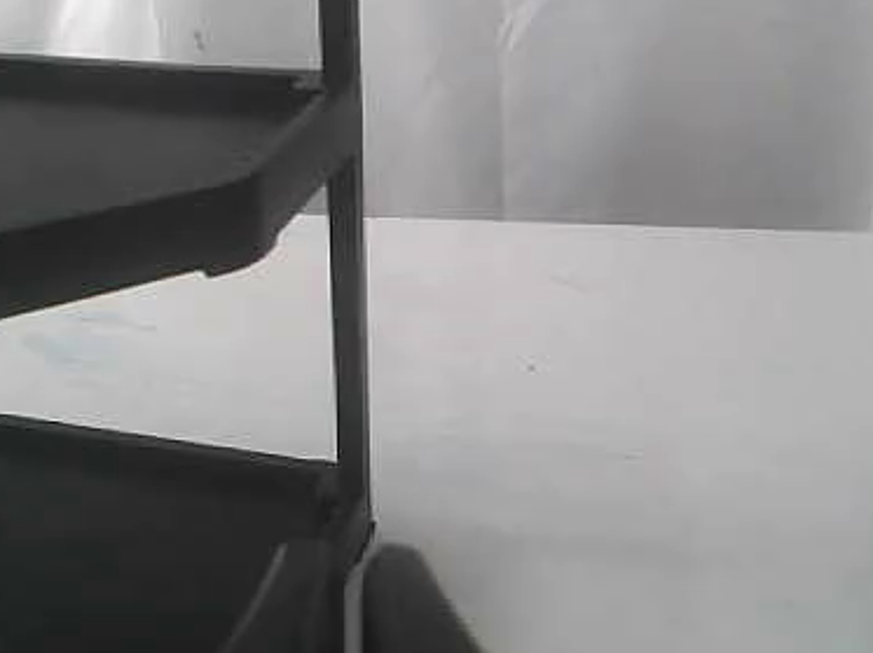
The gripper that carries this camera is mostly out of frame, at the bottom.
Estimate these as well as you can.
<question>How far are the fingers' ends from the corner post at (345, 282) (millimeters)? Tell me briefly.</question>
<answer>273 millimeters from the fingertips.</answer>
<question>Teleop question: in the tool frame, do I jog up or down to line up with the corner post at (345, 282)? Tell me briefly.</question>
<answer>It's down in the gripper's frame.</answer>
